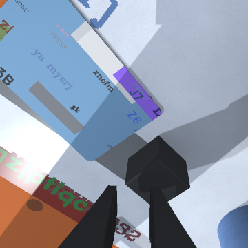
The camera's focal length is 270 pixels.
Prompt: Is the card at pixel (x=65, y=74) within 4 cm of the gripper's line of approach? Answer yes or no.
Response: No

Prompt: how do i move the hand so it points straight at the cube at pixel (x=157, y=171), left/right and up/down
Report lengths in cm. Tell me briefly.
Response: About 1.1 cm to the right and 1.2 cm up.

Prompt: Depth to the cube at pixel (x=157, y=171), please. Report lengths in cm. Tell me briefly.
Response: The camera is 13.1 cm from the cube at pixel (x=157, y=171).

